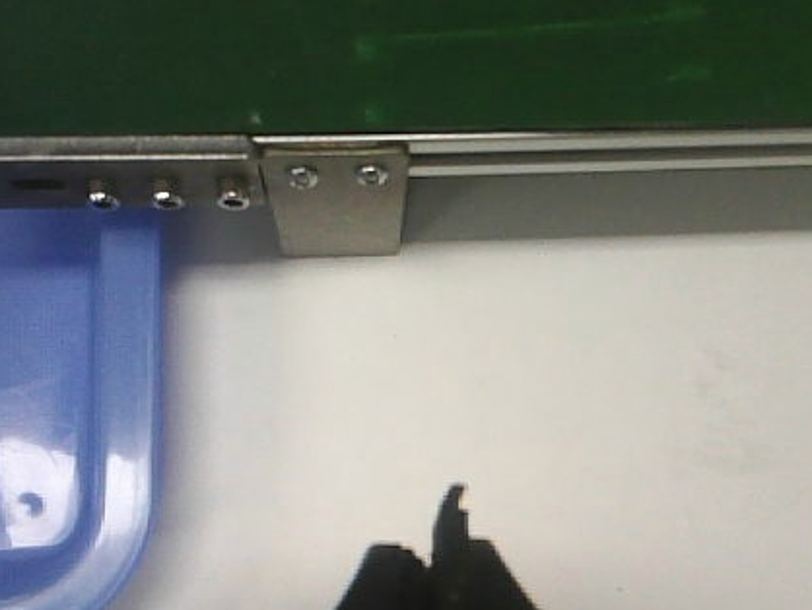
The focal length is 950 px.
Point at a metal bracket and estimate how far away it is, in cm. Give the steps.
Pixel: (335, 195)
Edges: (269, 201), (405, 201)
Apparent size = 405 − 269 = 136 px
Physical size ≈ 3.4 cm
Distance from the camera = focal length × physical size / apparent size = 950 × 3.4 / 136 = 23.8 cm
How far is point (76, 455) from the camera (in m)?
0.262
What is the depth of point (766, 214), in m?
0.292
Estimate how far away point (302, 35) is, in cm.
21.6
